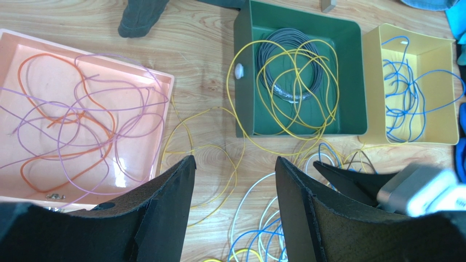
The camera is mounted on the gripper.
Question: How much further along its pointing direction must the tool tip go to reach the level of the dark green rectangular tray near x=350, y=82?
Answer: 9.4 in

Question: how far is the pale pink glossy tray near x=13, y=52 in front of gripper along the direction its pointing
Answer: 6.4 in

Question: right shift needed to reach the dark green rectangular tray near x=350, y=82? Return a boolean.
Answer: True

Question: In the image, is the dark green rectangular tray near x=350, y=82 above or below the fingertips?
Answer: Above

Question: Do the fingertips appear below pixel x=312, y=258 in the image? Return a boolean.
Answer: False

